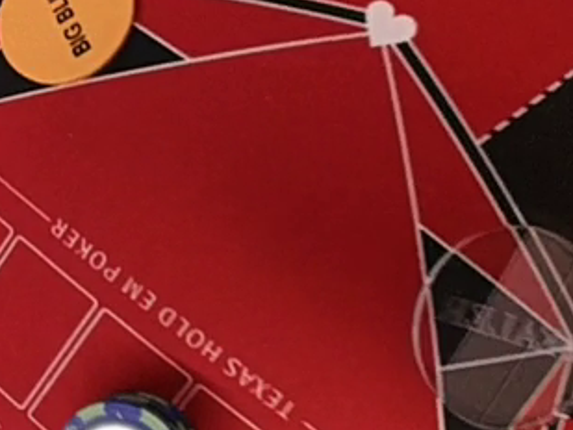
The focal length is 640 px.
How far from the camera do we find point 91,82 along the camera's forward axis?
7.71 inches

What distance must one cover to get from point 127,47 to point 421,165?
3.91 inches

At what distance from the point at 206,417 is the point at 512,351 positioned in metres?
0.09

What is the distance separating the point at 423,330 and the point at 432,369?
0.46 inches

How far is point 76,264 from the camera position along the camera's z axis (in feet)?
0.63

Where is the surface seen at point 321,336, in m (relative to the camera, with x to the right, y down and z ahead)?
(0.011, 0.035, 0.186)

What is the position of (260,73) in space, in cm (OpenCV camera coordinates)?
(-0.8, -4.3, 19.3)

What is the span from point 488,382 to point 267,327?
6.8 cm

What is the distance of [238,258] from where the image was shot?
0.19 m

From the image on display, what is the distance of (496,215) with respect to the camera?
186mm

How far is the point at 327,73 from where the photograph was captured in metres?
0.19

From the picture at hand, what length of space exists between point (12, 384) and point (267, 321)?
86 millimetres

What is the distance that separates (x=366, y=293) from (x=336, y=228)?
0.82 inches

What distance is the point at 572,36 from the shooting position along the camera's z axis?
0.622 ft

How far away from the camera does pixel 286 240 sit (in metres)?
0.19

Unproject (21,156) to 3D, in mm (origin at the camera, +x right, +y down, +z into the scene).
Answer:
(-86, -20, 195)

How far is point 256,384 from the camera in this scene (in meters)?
0.18

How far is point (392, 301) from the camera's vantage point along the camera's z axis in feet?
0.61
